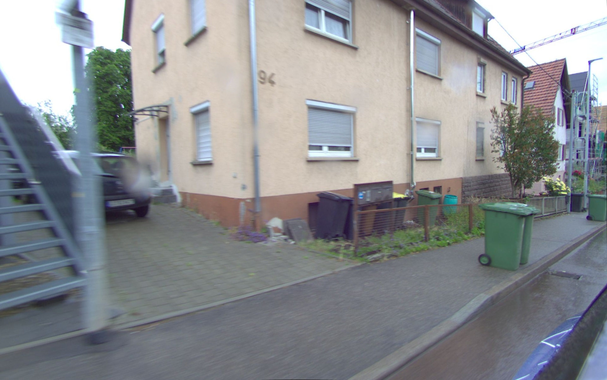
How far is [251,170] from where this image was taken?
629 cm

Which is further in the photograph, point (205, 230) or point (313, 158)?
point (313, 158)

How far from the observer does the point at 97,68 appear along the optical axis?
2508mm

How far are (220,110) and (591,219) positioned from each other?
15189 mm

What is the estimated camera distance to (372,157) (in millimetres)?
8909

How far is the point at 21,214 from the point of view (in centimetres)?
689

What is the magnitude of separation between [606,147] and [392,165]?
4461 centimetres

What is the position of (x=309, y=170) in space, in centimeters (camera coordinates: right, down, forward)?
(23, -37, 734)

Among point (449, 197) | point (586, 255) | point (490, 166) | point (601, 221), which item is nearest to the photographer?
point (586, 255)

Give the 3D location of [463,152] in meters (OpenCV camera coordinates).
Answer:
(6.74, -1.33, 12.88)

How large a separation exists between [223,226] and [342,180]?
3.22 meters

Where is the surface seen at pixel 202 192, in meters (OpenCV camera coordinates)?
(-2.38, 0.14, 7.70)

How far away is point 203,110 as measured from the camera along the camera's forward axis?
25.2 feet

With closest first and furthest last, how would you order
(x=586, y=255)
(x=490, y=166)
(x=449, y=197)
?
(x=586, y=255), (x=449, y=197), (x=490, y=166)

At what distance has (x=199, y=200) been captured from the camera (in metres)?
7.85

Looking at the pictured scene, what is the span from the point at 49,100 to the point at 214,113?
31416 millimetres

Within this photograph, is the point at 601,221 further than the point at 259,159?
Yes

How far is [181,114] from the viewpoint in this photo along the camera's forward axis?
8446mm

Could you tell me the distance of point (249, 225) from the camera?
20.4 ft

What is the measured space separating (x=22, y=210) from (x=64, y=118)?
3001cm

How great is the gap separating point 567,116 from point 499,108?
1649 cm

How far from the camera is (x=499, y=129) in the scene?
1557 cm

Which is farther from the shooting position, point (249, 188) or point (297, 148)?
point (297, 148)
